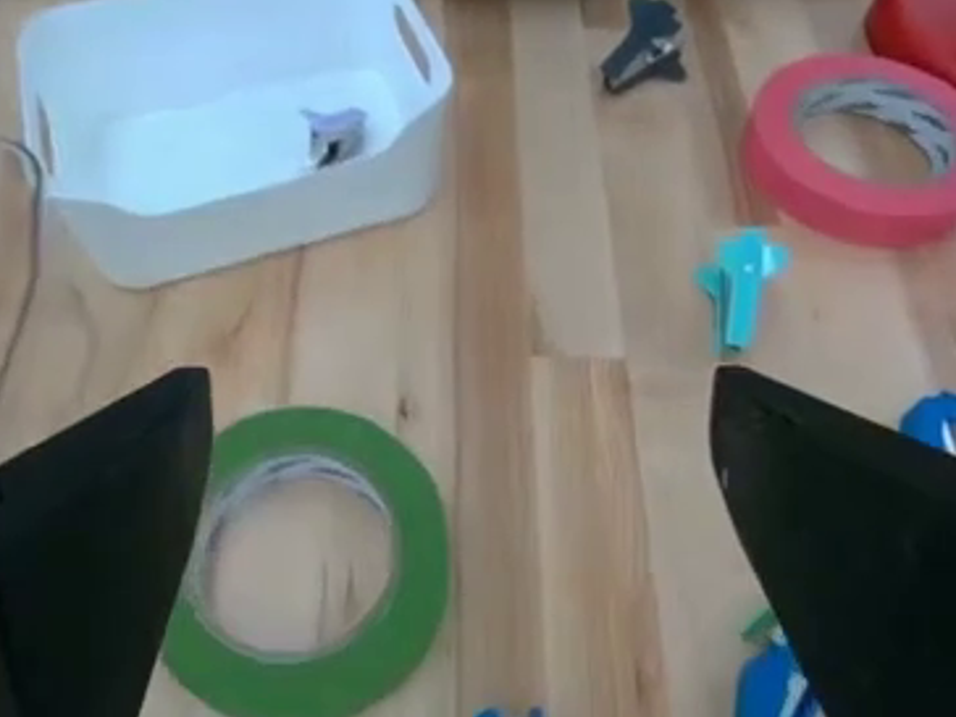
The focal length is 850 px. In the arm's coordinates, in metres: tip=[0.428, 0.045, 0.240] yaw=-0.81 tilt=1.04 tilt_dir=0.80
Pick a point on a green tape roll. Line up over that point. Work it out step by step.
Green tape roll: pixel (292, 442)
Spot straight below the gripper: below the picture
Error right in the picture: about -0.066 m
Error up in the picture: about 0.108 m
Picture right, in the arm's axes = (cos(yaw), sin(yaw)) = (cos(-0.81), sin(-0.81)) = (0.689, -0.724)
Picture up, in the arm's axes = (-sin(yaw), cos(yaw)) = (0.724, 0.689)
Move = error right * picture right + error up * picture up = -0.066 * (0.689, -0.724) + 0.108 * (0.724, 0.689) = (0.033, 0.122) m
New position = tip + move = (0.428, 0.045) + (0.033, 0.122) = (0.461, 0.167) m
Distance to move = sqrt(0.033^2 + 0.122^2) = 0.126 m
Lined up before the move (within 0.02 m)? 0.126 >= 0.02, so no
